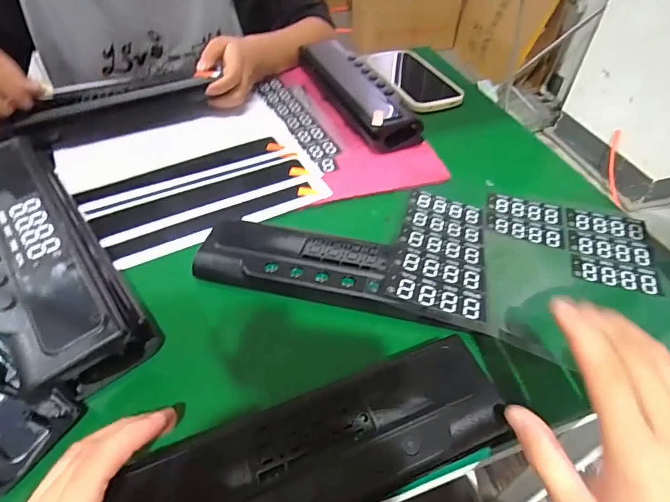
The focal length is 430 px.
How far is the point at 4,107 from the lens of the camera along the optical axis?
44.2cm

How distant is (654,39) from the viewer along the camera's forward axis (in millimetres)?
1405

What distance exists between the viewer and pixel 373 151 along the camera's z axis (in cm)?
50.0

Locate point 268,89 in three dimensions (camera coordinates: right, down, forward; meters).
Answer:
(-0.092, -0.223, 0.598)

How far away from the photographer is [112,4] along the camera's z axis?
58.6 centimetres

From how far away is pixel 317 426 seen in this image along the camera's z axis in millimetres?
262

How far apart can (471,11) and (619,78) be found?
1058mm

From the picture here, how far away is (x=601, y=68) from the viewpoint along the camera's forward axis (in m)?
1.609

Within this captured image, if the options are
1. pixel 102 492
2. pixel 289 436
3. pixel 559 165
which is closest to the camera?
pixel 102 492

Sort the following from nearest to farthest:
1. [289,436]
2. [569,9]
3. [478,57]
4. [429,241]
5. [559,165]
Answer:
[289,436] → [429,241] → [559,165] → [569,9] → [478,57]

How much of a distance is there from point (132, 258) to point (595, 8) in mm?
2091

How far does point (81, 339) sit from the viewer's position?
0.271m

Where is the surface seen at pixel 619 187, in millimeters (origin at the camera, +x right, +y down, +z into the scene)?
(1109, -246, 1661)

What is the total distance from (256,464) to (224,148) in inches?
14.11

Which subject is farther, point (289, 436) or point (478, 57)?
point (478, 57)

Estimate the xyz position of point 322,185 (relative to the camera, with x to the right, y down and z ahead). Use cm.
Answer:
(-1.3, -6.9, 45.8)

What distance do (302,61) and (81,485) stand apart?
1.904 ft

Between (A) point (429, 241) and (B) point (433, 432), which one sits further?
(A) point (429, 241)

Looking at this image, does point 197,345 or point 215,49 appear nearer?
point 197,345

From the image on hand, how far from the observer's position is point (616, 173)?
165.0cm

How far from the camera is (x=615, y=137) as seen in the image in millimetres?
1621

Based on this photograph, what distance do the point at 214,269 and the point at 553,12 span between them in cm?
210.7
